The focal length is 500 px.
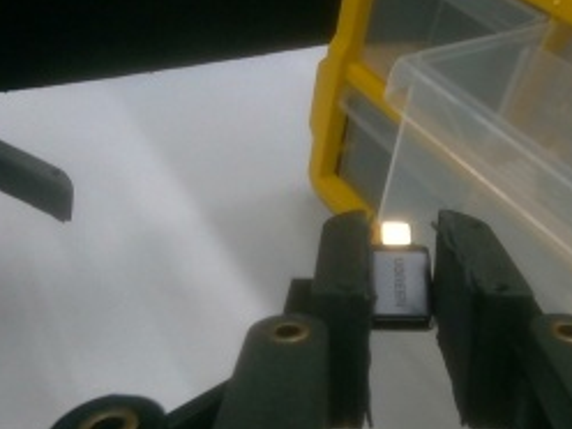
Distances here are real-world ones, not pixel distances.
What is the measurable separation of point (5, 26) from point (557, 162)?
0.480 meters

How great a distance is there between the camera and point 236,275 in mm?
343

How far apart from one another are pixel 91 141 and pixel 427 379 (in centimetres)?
31.8

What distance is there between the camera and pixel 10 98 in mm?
457

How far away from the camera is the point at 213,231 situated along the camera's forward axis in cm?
37.0

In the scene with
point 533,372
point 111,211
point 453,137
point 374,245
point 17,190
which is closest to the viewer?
point 533,372

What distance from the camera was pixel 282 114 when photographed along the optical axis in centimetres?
48.8

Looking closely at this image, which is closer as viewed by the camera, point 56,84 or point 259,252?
point 259,252

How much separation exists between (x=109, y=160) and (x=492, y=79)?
311 millimetres

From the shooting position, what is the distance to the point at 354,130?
356mm

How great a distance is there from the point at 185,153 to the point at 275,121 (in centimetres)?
9.5

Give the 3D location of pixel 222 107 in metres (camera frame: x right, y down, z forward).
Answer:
(-0.058, -0.101, 0.486)

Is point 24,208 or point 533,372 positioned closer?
point 533,372

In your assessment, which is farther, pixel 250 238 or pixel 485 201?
pixel 250 238

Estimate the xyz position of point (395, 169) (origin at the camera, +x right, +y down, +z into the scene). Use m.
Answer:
(0.043, -0.018, 0.192)

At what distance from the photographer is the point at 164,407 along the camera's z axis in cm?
27.6

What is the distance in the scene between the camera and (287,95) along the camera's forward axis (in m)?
0.511

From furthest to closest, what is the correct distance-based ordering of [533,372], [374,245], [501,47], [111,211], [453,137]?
[111,211]
[501,47]
[453,137]
[374,245]
[533,372]

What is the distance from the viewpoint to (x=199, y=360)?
0.971 ft

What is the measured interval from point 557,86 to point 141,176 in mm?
307

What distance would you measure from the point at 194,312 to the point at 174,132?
188 millimetres

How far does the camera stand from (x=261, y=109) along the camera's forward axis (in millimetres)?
488

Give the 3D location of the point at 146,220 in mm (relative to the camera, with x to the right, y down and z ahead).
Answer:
(-97, 4, 372)
